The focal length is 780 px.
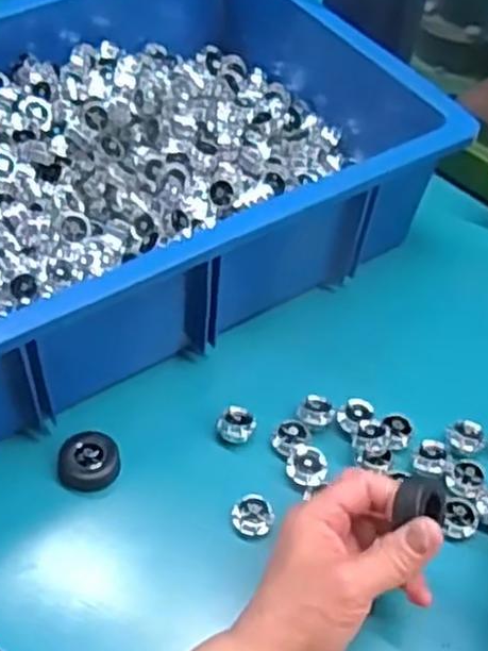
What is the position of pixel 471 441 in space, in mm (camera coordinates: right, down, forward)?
(148, 78, 510)

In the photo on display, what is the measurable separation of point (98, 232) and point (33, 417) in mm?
162

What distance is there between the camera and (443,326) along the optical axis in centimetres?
62.4

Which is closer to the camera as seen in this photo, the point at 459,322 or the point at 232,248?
the point at 232,248

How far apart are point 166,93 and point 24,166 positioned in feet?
0.454

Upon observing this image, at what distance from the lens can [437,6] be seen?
76.0cm

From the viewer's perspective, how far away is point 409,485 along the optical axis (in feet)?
1.294

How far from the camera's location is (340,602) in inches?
13.97

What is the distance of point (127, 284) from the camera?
0.457 m

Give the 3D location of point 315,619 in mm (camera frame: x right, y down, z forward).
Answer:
(34, 142, 362)

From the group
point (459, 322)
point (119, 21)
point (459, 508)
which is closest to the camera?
point (459, 508)

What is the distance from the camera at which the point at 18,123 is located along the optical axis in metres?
0.619

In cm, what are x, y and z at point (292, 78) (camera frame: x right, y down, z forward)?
(4.1, -21.3, 72.7)

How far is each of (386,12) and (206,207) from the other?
8.35 inches

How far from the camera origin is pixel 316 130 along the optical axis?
68.5 cm

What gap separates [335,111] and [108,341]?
33.6 centimetres

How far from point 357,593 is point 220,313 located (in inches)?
9.10

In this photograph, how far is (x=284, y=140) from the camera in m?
0.677

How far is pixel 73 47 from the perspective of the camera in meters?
0.692

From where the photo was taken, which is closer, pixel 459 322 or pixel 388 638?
pixel 388 638

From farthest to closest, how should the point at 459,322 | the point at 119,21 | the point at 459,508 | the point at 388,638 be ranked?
the point at 119,21 > the point at 459,322 > the point at 459,508 > the point at 388,638

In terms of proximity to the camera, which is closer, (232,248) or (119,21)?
(232,248)

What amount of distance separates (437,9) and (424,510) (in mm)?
531
